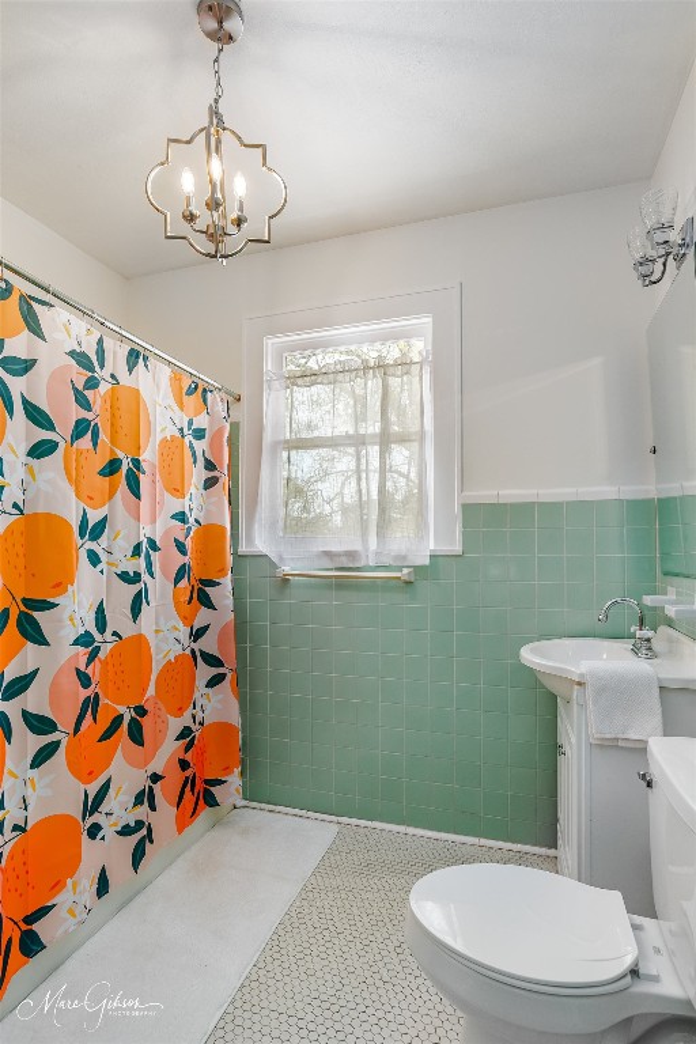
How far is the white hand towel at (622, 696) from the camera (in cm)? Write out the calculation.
Endpoints: (622, 660), (622, 745)
Actual size ≈ 22.2 cm
Apparent size = 745 - 660 = 85 px
Focal length ≈ 580 px
Depth = focal length * actual size / apparent size = 580 * 22.2 / 85 = 151.5 cm
